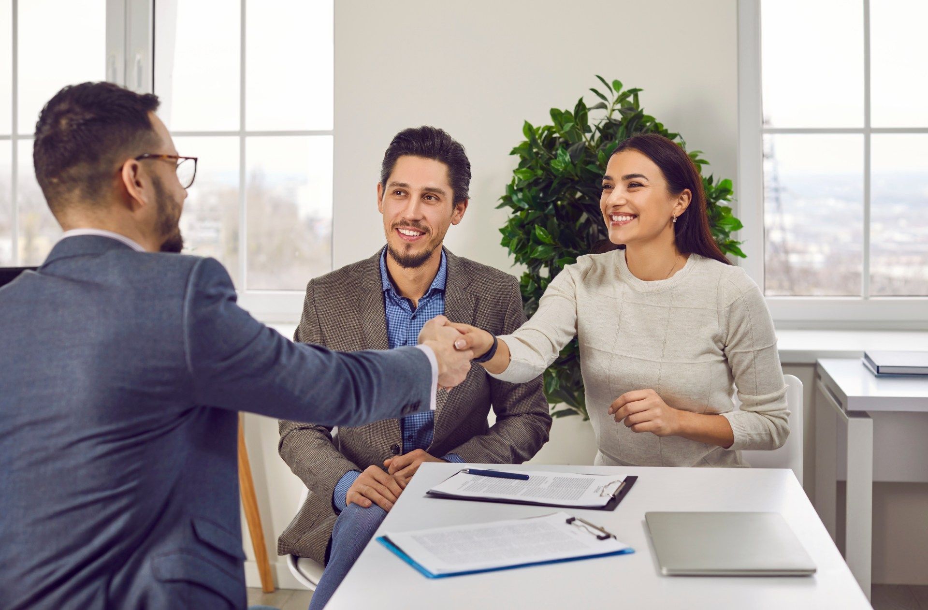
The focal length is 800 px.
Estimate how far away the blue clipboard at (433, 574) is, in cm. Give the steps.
Endpoints: (376, 539), (634, 552)
Physical span: about 38.1 cm
Span in the image = sqrt((634 - 376)^2 + (552 - 539)^2) = 258 px
Depth = focal length * physical span / span in the image = 800 * 38.1 / 258 = 118.1 cm
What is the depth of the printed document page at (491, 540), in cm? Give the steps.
Endpoints: (378, 537), (633, 551)
Physical span: about 38.7 cm
Span in the image = sqrt((633 - 378)^2 + (551 - 537)^2) = 255 px
Depth = focal length * physical span / span in the image = 800 * 38.7 / 255 = 121.4 cm
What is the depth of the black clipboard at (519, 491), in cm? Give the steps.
Endpoints: (439, 484), (627, 492)
Physical span: about 34.0 cm
Span in the image = sqrt((627 - 439)^2 + (492 - 484)^2) = 188 px
Depth = focal length * physical span / span in the image = 800 * 34.0 / 188 = 144.7 cm
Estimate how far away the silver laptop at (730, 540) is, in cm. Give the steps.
Endpoints: (651, 543), (802, 544)
Physical span: about 22.5 cm
Span in the image = sqrt((802 - 651)^2 + (544 - 543)^2) = 151 px
Depth = focal length * physical span / span in the image = 800 * 22.5 / 151 = 119.2 cm
